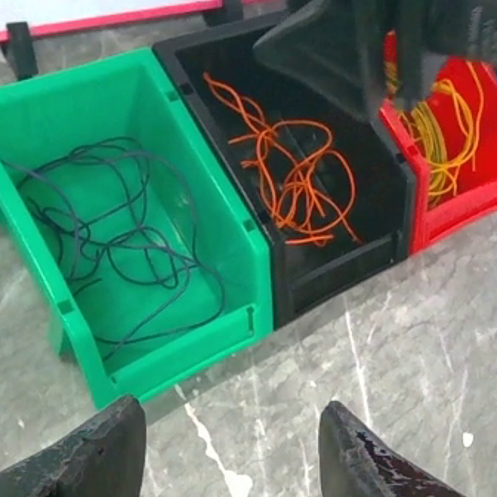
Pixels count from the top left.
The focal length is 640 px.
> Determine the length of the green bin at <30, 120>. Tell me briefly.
Maybe 0.183 m.
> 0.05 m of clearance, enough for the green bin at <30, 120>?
no
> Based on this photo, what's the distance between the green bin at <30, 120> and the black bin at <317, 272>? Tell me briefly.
approx 0.190 m
